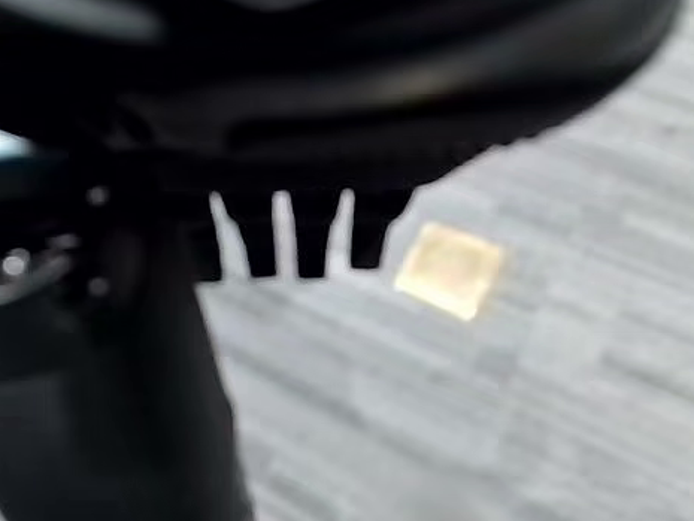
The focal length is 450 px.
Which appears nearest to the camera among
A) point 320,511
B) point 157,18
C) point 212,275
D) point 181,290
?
point 157,18

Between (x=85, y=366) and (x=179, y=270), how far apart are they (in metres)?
0.020

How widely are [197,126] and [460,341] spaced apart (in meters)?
0.703

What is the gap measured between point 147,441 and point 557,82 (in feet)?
0.231

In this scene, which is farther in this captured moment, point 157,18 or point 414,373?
point 414,373

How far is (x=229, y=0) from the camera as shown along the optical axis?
0.044 meters

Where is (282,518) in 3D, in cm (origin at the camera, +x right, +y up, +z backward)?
(-9.5, -38.2, -64.8)

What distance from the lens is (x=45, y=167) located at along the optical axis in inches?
2.06

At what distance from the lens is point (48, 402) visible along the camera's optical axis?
2.06 inches

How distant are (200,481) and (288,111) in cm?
5.9

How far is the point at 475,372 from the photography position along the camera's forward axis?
2.282 feet

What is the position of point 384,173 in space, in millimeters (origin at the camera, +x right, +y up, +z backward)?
(6, 13, -70)

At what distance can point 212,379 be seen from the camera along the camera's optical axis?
74 mm

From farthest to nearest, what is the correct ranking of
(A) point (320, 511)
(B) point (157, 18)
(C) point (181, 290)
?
1. (A) point (320, 511)
2. (C) point (181, 290)
3. (B) point (157, 18)

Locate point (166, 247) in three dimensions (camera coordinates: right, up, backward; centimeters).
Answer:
(-2.7, 0.2, -6.5)

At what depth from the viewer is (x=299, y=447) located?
26.86 inches

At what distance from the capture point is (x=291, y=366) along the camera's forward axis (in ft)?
2.384

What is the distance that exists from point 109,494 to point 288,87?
0.061 m

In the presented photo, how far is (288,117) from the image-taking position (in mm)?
54

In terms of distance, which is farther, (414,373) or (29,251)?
(414,373)

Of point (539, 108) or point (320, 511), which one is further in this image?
point (320, 511)

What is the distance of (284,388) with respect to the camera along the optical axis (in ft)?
2.347

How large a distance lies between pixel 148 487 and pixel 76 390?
0.068ft
